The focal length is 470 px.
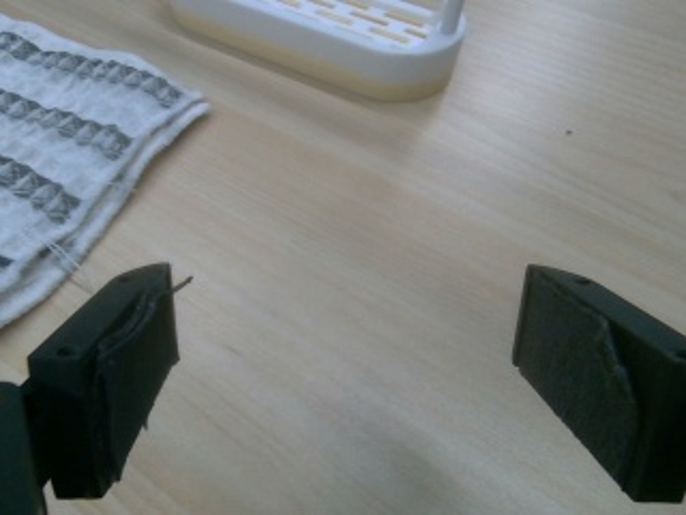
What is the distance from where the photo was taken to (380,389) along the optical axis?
5.83 inches

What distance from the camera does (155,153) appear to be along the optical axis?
18.9cm

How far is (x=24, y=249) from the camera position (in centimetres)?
15.5

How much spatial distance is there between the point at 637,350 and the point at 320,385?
0.309 feet

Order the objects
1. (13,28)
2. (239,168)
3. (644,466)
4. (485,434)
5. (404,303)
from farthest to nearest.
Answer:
1. (13,28)
2. (239,168)
3. (404,303)
4. (485,434)
5. (644,466)

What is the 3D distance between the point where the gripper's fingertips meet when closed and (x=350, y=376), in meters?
0.048

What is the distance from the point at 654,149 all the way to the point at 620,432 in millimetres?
192

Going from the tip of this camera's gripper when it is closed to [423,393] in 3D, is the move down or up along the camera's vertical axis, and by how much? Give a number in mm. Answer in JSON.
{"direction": "down", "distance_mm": 36}

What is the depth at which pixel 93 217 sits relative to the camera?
0.172m

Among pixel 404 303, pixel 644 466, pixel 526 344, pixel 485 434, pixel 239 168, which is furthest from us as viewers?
pixel 239 168

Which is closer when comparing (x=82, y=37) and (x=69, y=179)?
(x=69, y=179)

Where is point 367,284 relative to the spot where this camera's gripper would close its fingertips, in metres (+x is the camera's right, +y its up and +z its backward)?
(0.010, -0.003, -0.057)

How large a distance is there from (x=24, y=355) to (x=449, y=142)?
7.36 inches

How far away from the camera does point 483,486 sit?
13.5 cm

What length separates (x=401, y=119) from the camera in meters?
0.221

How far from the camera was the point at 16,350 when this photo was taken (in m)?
0.144

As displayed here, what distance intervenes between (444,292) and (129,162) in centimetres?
13.5

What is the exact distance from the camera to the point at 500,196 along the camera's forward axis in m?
0.198

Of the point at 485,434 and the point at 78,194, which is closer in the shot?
the point at 485,434

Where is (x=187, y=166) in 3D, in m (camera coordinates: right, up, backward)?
(-0.067, 0.039, -0.195)

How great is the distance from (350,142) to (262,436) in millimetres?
130

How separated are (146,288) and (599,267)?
6.46 inches

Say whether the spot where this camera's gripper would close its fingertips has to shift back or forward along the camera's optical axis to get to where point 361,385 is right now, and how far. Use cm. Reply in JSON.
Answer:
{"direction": "forward", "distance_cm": 3.6}

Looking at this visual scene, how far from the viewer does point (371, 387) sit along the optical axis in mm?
148

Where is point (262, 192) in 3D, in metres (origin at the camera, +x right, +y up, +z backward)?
(-0.033, 0.027, -0.190)

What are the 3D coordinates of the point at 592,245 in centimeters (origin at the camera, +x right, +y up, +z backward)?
(9.5, 0.5, -18.7)
